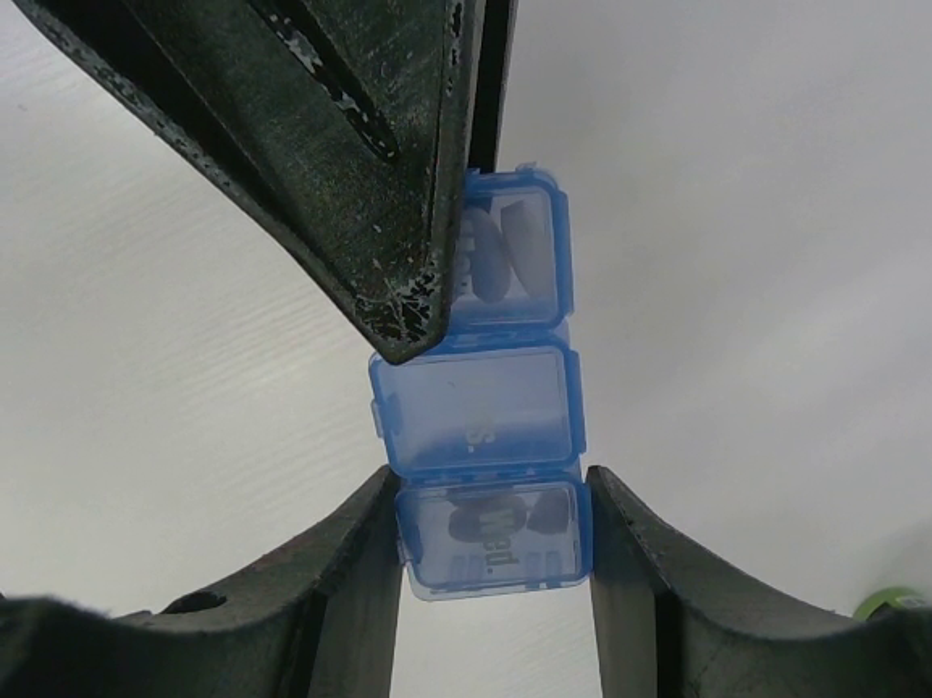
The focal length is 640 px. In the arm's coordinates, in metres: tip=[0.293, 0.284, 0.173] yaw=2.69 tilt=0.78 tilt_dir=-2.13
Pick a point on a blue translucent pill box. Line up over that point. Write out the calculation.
Blue translucent pill box: pixel (478, 419)
Where the gripper would land: (500, 479)
Gap right in the image ~ -0.006 m
Gap up in the image ~ 0.018 m
Image right, in the arm's axes = (cos(yaw), sin(yaw)) = (cos(2.69), sin(2.69)) = (-0.900, 0.436)
Image up, in the arm's axes = (-sin(yaw), cos(yaw)) = (-0.436, -0.900)
Move = gap right * image right + gap up * image up = -0.006 * (-0.900, 0.436) + 0.018 * (-0.436, -0.900) = (-0.002, -0.019) m
Target = tip + move = (0.293, 0.284) + (-0.002, -0.019) = (0.291, 0.265) m
Distance to move = sqrt((-0.002)**2 + (-0.019)**2) = 0.019 m
Already lined up (within 0.02 m)? 0.019 < 0.02, so yes
